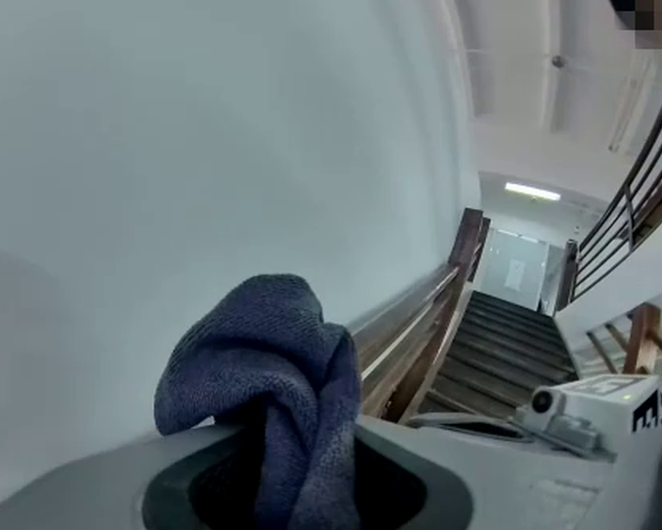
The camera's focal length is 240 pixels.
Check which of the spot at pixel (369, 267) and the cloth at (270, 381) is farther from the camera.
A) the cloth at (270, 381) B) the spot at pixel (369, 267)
B
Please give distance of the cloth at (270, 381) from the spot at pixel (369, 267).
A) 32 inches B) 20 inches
B
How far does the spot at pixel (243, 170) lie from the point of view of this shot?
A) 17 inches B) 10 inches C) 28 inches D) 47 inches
B
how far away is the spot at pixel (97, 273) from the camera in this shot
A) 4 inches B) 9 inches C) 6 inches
C
